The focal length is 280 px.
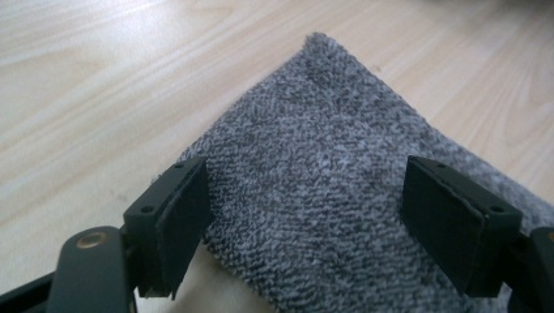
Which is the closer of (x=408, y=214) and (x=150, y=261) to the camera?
(x=150, y=261)

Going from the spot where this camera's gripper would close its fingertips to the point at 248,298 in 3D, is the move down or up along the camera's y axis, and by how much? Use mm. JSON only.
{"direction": "down", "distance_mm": 41}

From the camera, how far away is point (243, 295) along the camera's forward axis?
0.321ft

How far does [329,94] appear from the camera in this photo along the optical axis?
0.135 meters

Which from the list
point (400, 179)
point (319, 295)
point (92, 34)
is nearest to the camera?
point (319, 295)

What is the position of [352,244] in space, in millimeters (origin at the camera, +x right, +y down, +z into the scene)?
(24, 29, 92)

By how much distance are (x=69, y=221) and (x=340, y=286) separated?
0.102 meters

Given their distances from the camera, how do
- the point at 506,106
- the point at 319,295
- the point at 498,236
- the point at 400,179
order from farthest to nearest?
the point at 506,106 > the point at 400,179 > the point at 319,295 > the point at 498,236

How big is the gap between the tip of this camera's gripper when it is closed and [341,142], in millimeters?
21

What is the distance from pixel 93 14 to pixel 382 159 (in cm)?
16.9

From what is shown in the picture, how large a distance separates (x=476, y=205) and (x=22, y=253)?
14.3 centimetres

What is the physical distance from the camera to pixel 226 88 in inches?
5.72

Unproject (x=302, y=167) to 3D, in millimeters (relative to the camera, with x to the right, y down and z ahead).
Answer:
(9, 4, 105)

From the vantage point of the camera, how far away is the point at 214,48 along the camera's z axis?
6.14 inches

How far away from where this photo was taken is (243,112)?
0.118m

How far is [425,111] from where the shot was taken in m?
0.157

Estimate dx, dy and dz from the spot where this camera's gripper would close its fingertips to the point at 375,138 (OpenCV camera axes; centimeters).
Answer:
(3.2, -1.5, 0.7)

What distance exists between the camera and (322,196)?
0.099 meters

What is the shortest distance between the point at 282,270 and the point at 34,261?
0.089 meters

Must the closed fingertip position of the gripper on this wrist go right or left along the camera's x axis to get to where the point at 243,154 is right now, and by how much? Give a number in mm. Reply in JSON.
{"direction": "left", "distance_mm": 22}

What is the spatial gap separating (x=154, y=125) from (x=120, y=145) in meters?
0.017

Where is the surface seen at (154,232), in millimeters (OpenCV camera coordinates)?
(-27, 17, 62)

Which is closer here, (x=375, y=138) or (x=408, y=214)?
(x=408, y=214)

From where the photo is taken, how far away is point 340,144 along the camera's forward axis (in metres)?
0.115

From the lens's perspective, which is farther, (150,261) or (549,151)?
(549,151)

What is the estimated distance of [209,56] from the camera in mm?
153

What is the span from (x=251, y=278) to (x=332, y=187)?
0.041 metres
